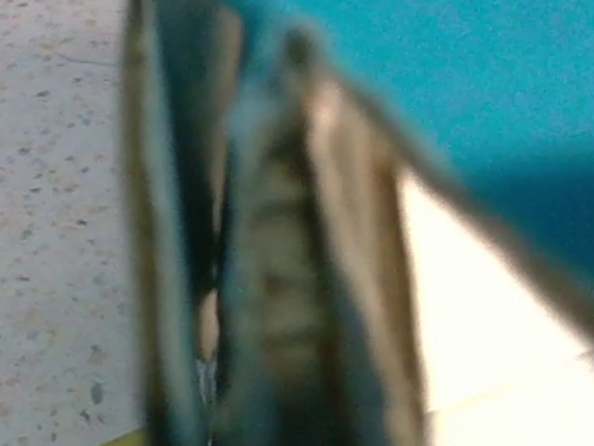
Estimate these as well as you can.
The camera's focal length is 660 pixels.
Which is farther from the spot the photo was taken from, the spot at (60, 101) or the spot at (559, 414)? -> The spot at (60, 101)
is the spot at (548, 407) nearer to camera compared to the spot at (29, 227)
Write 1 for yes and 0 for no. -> 1
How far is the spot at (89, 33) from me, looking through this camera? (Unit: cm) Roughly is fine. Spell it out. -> Twenty-three centimetres
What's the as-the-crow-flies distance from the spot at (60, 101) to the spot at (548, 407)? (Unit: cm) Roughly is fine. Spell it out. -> Seventeen centimetres
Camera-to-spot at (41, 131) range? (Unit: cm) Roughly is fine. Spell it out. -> Twenty-one centimetres
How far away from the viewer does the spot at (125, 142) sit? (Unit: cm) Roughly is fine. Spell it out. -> Twenty-one centimetres
